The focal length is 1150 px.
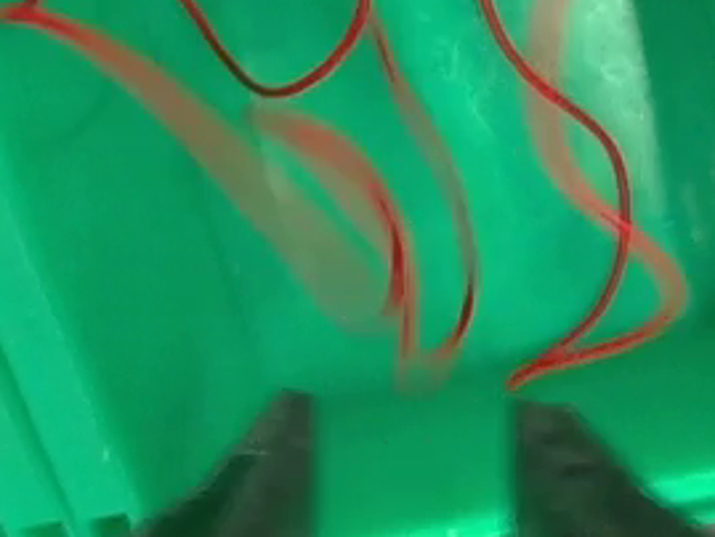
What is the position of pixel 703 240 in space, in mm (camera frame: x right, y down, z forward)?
(68, -6, 222)

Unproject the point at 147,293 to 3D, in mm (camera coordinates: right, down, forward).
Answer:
(-33, 4, 184)

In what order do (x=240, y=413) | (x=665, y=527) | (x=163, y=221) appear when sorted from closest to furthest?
(x=665, y=527) → (x=163, y=221) → (x=240, y=413)

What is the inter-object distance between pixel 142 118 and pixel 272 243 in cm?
4.1

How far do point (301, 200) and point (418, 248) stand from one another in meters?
0.025

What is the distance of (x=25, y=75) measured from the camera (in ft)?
0.500

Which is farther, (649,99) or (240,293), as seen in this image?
(240,293)

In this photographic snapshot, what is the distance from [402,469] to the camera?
21.6cm

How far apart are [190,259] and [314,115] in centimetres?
3.5

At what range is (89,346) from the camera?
6.11 inches

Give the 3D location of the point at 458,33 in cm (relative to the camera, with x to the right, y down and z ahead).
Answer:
(1.9, -4.3, 20.9)

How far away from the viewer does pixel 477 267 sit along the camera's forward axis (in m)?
0.227

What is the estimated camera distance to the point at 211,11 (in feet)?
0.685

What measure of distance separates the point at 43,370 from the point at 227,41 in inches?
3.23

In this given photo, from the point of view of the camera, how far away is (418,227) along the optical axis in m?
0.224

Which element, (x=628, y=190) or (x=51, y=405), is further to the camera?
(x=628, y=190)

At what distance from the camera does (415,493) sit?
209 millimetres

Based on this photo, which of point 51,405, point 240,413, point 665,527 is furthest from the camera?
point 240,413

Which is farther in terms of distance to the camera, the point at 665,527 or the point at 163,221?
the point at 163,221

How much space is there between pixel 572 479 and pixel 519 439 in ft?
0.049

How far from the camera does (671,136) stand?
8.44 inches

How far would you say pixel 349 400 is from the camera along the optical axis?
23.9cm

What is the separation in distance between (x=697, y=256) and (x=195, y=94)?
10.2 cm
